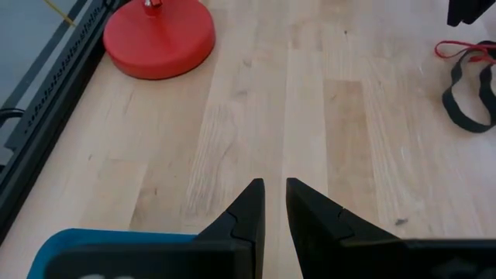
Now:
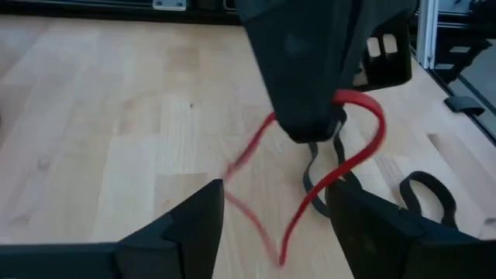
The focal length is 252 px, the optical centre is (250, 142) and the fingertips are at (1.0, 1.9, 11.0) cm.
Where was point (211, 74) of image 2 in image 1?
[360, 8]
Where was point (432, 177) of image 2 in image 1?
out of view
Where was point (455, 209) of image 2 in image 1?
out of view
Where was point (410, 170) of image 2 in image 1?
out of view
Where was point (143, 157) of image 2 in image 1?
[313, 66]
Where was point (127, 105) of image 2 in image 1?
[295, 28]
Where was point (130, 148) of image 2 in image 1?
[302, 59]
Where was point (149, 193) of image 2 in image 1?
[320, 90]
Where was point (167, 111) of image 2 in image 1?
[326, 34]
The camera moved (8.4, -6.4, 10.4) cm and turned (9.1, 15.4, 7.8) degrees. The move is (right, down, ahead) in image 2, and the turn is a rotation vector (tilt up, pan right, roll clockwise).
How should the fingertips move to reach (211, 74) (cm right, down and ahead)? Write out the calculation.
Match in image 1: (360, 8)
Lens distortion: small
Without the rotation = (360, 8) rotated by (-9.1, -15.4, -7.8) degrees = (268, 55)
Parallax in x = 268 − 211 = 57 px
Pixels from centre = 268 − 250 = 18 px
Depth = (focal length × move right − pixels from centre × move ahead) ÷ parallax = (252 × 8.4 − 18 × 10.4) ÷ 57 = (2116.8 − 187.2) ÷ 57 = 1929.6 ÷ 57 = 33.9 cm
Right of the camera = (x − centre x) × depth ÷ focal length = (211 − 250) × 33.9 ÷ 252 = -5.2 cm
Down from the camera = (y − centre y) × depth ÷ focal length = (74 − 142) × 33.9 ÷ 252 = -9.1 cm
From the fingertips = (right, down, depth) − fingertips = (-5.2, -9.1, 33.9) − (1.0, 1.9, 11.0) = (-6.2, -11.0, 22.9) cm
Would the fingertips close on that exact spot? no
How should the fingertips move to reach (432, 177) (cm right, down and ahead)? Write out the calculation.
Match in image 1: out of view, so can't triangulate
Depth ≈ 26.4 cm
Right of the camera ≈ 19.3 cm
Down from the camera ≈ 3.7 cm
From the fingertips = (right, down, depth) − fingertips = (19.3, 3.7, 26.4) − (1.0, 1.9, 11.0) = (18.3, 1.8, 15.4) cm
Would the fingertips close on that exact spot? no
